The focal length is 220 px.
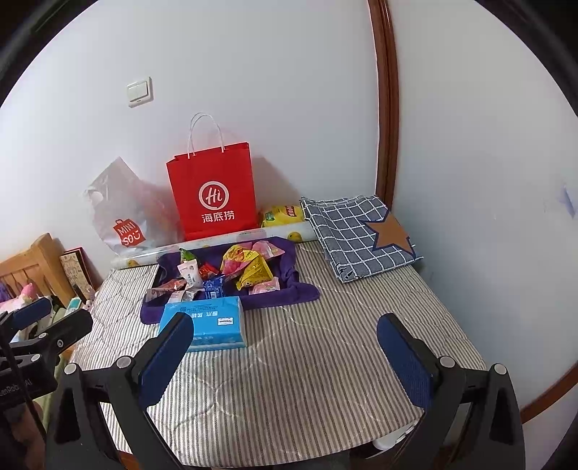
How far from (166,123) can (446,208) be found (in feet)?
2.79

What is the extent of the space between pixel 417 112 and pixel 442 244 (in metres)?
0.40

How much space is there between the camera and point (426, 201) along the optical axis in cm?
56.3

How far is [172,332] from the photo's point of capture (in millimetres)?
89

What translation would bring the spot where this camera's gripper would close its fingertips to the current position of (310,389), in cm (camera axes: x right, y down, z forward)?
(3.8, 18.1, 17.3)

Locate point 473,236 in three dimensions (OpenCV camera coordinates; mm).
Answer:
(458, -36, 398)

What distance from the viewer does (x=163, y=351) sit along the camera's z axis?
0.255 feet

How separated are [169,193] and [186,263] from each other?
331 mm

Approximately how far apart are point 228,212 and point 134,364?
0.57 meters

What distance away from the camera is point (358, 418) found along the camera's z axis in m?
0.25

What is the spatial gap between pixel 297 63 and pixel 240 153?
14.14 inches

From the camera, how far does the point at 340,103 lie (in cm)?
59.0

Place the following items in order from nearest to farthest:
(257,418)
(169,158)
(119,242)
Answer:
1. (257,418)
2. (119,242)
3. (169,158)

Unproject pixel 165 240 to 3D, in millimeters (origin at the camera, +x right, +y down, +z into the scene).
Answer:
(-359, -33, 595)

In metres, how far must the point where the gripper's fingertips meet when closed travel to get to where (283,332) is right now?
0.29

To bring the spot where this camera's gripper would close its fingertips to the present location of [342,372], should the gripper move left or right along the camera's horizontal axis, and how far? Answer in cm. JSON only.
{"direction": "right", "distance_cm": 9.4}

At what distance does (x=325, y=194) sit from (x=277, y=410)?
68.0 cm

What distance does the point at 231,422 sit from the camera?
0.836ft

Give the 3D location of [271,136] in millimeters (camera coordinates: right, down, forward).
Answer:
(-42, -358, 624)

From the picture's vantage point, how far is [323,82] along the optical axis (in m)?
0.54

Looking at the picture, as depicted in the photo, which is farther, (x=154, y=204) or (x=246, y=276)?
(x=154, y=204)

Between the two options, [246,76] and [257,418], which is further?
[246,76]

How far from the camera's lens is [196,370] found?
328 mm

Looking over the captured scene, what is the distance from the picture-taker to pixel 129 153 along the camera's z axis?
543mm

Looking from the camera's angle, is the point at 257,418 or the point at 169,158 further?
the point at 169,158

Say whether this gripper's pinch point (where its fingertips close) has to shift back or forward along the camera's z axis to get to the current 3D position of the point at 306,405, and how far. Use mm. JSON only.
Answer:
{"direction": "forward", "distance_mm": 151}

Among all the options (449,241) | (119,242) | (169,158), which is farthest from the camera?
(169,158)
